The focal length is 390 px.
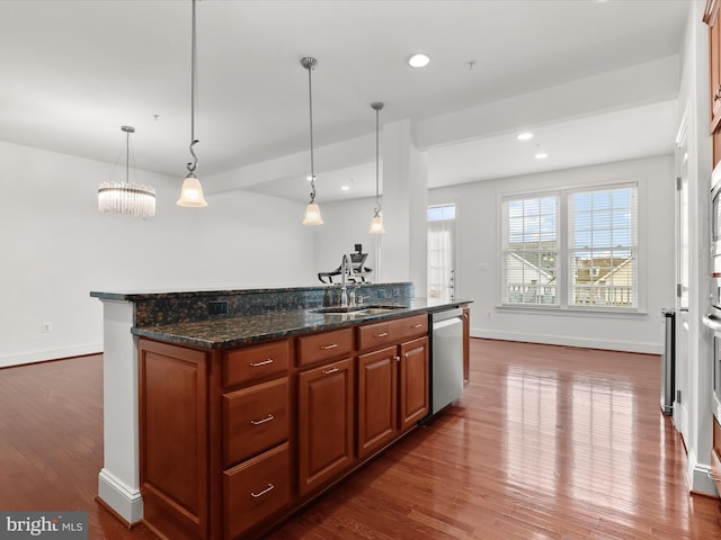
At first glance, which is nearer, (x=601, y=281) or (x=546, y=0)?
(x=546, y=0)

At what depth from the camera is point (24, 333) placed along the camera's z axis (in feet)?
16.8

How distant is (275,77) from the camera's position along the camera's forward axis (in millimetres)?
3359

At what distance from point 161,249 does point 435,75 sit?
5242mm

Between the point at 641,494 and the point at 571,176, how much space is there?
5.17m

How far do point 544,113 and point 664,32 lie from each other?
3.26 feet

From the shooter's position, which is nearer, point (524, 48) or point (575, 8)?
point (575, 8)

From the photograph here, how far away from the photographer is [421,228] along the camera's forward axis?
453cm

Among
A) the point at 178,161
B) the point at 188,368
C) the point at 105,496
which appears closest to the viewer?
the point at 188,368

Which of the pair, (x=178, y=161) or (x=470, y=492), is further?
(x=178, y=161)

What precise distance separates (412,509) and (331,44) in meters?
3.06

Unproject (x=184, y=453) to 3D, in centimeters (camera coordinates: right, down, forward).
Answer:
(-74, 77, 164)

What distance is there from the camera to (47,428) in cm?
300

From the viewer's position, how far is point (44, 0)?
2.42 meters

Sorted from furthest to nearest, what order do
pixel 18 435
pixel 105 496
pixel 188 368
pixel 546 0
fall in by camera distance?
1. pixel 18 435
2. pixel 546 0
3. pixel 105 496
4. pixel 188 368

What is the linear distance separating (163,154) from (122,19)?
3156 millimetres

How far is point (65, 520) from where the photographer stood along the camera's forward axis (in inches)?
74.7

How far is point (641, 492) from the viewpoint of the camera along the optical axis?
2.12 meters

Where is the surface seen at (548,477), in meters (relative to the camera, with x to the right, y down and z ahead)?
(1.09, 1.21, 2.28)

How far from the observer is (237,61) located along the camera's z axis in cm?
310

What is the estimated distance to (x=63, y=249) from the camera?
5445 mm

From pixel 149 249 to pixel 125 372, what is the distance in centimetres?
504

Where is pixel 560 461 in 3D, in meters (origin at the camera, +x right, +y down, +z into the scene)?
(1.26, 1.21, 2.47)
